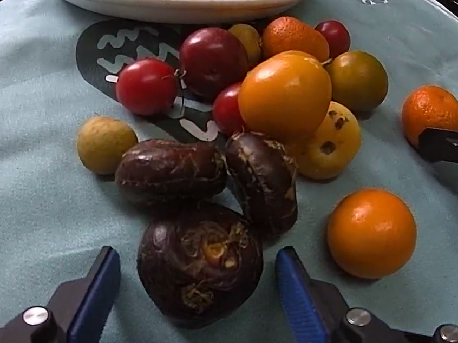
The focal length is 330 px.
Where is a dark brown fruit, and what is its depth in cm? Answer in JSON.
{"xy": [198, 264], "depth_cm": 10.3}
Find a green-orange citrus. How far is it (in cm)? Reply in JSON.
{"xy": [357, 81], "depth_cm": 17.6}
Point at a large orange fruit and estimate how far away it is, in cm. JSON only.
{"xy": [285, 96], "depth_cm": 11.9}
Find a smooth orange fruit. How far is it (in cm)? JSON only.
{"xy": [371, 232], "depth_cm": 11.0}
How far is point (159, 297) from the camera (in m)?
0.102
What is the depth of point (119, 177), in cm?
11.7
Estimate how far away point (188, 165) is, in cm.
11.2
